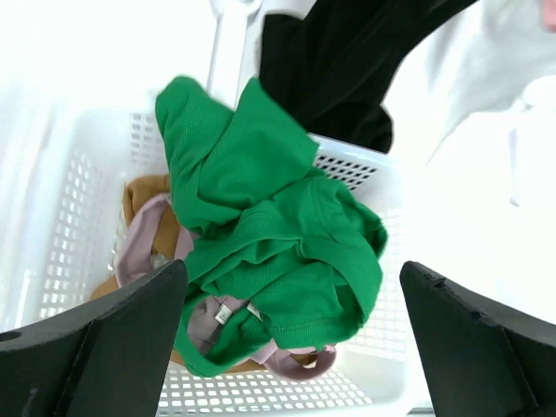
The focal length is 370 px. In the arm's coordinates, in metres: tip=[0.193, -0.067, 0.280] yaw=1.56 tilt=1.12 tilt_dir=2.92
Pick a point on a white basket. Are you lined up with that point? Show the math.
White basket: at (66, 225)
Where the gripper would land if it went straight down: (215, 284)
Offset right in the picture ≈ -0.115 m
Offset up in the picture ≈ 0.043 m
Picture right, in the arm's axes = (cos(yaw), sin(yaw)) = (cos(1.56), sin(1.56)) = (0.011, 1.000)
Picture up, in the arm's axes = (-sin(yaw), cos(yaw)) = (-1.000, 0.011)
Move = offset right × picture right + offset up × picture up = -0.115 × (0.011, 1.000) + 0.043 × (-1.000, 0.011) = (-0.044, -0.115) m
Goal = tip + move = (0.193, -0.067) + (-0.044, -0.115) = (0.149, -0.182) m
Length of the move = √((-0.044)² + (-0.115)²) = 0.123 m
Lined up (within 0.02 m)? 0.123 ≥ 0.02, so no
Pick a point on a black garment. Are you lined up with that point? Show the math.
Black garment: at (331, 63)
Where the gripper would land if it went straight down: (215, 284)
Offset right in the picture ≈ 0.112 m
Offset up in the picture ≈ 0.243 m
Picture right, in the arm's axes = (cos(yaw), sin(yaw)) = (cos(1.56), sin(1.56)) = (0.011, 1.000)
Picture up, in the arm's axes = (-sin(yaw), cos(yaw)) = (-1.000, 0.011)
Move = offset right × picture right + offset up × picture up = 0.112 × (0.011, 1.000) + 0.243 × (-1.000, 0.011) = (-0.242, 0.115) m
Goal = tip + move = (0.193, -0.067) + (-0.242, 0.115) = (-0.049, 0.048) m
Length of the move = √((-0.242)² + 0.115²) = 0.268 m
Lined up (within 0.02 m)? 0.268 ≥ 0.02, so no
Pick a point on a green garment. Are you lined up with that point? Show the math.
Green garment: at (288, 242)
Where the gripper would land if it went straight down: (215, 284)
Offset right in the picture ≈ 0.058 m
Offset up in the picture ≈ 0.037 m
Picture right, in the arm's axes = (cos(yaw), sin(yaw)) = (cos(1.56), sin(1.56)) = (0.011, 1.000)
Picture up, in the arm's axes = (-sin(yaw), cos(yaw)) = (-1.000, 0.011)
Move = offset right × picture right + offset up × picture up = 0.058 × (0.011, 1.000) + 0.037 × (-1.000, 0.011) = (-0.036, 0.058) m
Goal = tip + move = (0.193, -0.067) + (-0.036, 0.058) = (0.157, -0.009) m
Length of the move = √((-0.036)² + 0.058²) = 0.068 m
Lined up (within 0.02 m)? 0.068 ≥ 0.02, so no
